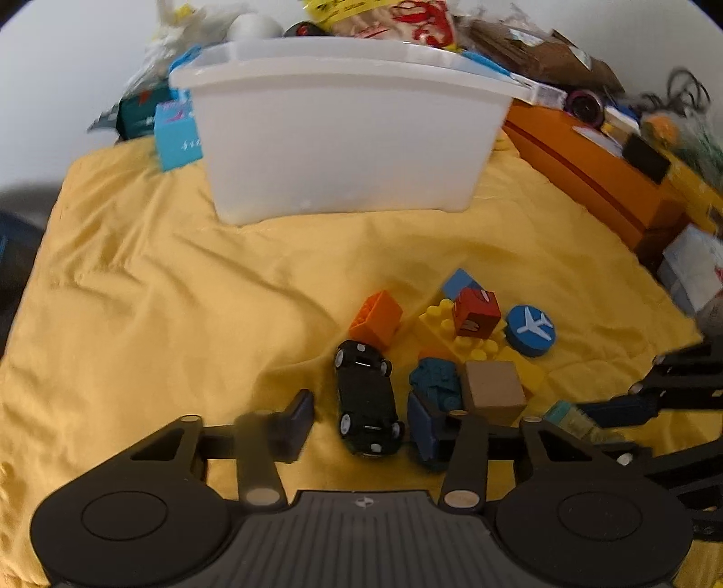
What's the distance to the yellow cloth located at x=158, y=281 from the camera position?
around 0.205 meters
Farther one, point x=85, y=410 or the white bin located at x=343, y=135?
the white bin located at x=343, y=135
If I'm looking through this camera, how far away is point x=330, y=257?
around 0.234 meters
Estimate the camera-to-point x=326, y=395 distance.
around 0.170 meters
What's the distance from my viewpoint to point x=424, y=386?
around 0.167 meters
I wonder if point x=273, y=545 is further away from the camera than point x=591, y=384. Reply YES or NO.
NO
